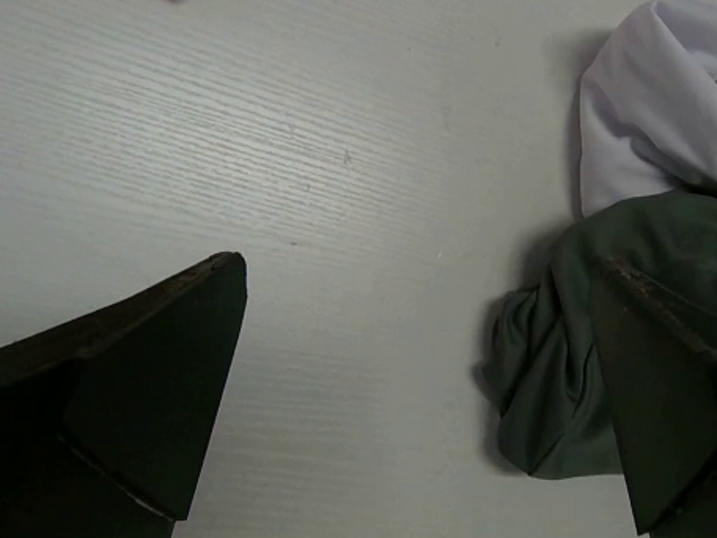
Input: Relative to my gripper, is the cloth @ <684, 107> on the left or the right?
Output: right
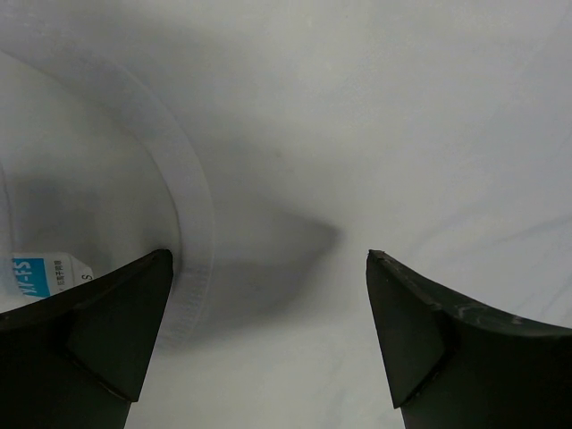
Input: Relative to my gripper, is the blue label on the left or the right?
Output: left
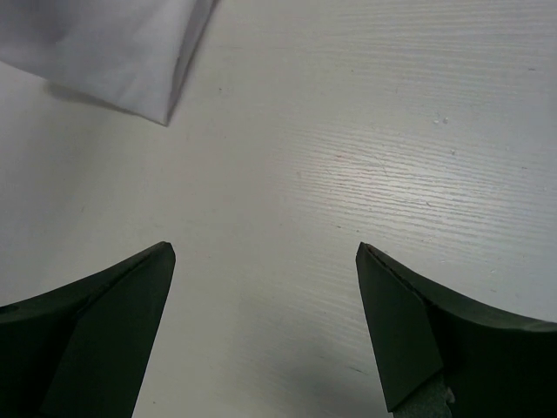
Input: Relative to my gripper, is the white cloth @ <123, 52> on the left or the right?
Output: left
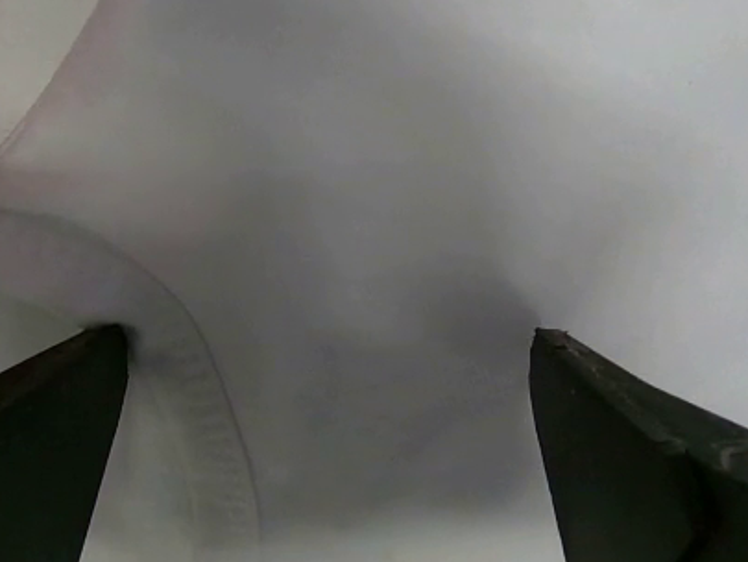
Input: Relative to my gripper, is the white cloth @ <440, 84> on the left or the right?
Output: right
